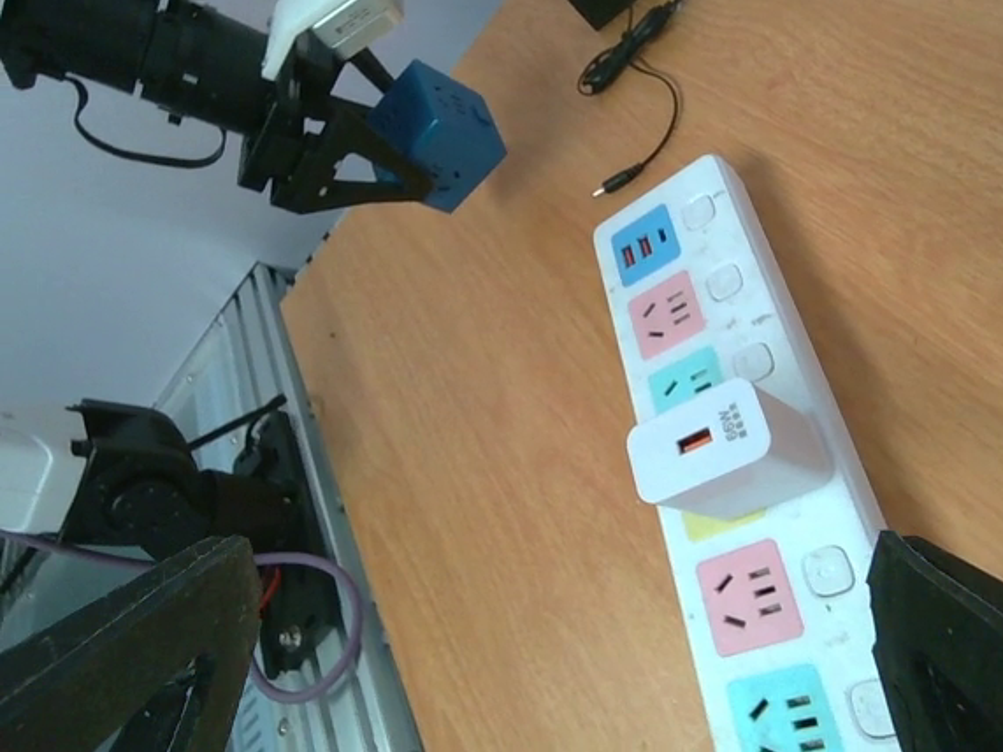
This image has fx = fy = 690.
Operator: Is the white USB adapter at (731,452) more or less of a hazard to an arm working on the right side of the view than to one on the left?
Robot: more
Operator: Would tapping the white USB adapter from the right move it closer to the middle of the image?
Robot: yes
